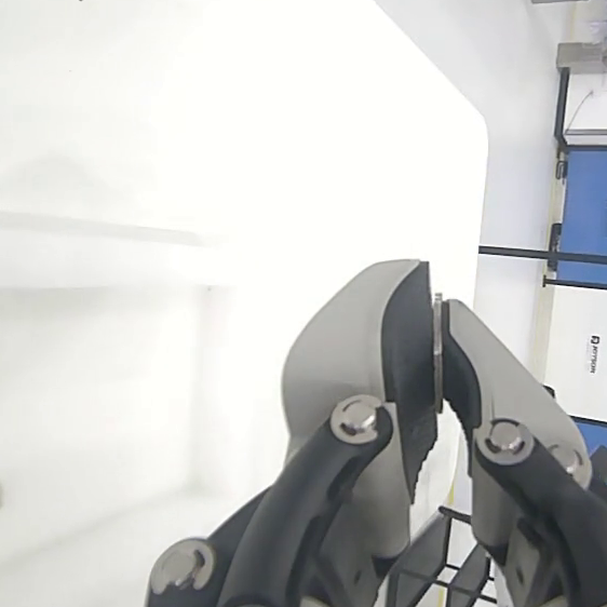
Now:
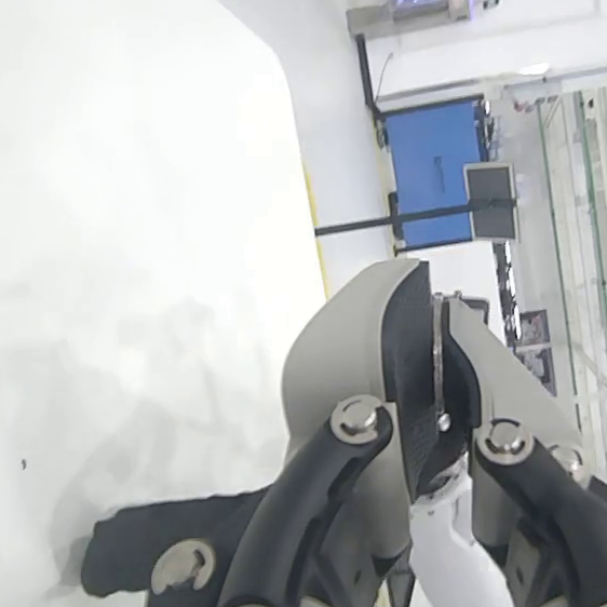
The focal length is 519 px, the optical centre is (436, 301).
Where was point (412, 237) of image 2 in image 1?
[565, 273]
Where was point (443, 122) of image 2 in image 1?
out of view
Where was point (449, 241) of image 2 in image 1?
[602, 286]
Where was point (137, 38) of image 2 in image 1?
[385, 122]
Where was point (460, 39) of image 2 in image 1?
out of view
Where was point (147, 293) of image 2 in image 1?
hidden
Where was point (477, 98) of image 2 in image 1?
out of view
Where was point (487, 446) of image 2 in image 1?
on the gripper
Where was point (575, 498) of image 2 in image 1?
on the gripper
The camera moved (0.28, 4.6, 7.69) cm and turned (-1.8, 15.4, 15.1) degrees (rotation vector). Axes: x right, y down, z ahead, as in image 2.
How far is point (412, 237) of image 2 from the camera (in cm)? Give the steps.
In image 1: (565, 273)
Lens distortion: small
With the camera's turn undone = (565, 273) rotated by (1.8, -15.4, -15.1) degrees = (411, 244)
Shift in y = 244 − 237 = 7 px, too small to triangulate
Depth ≈ 445.4 cm
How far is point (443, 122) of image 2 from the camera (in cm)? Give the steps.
In image 1: out of view, so can't triangulate
Depth ≈ 458.2 cm
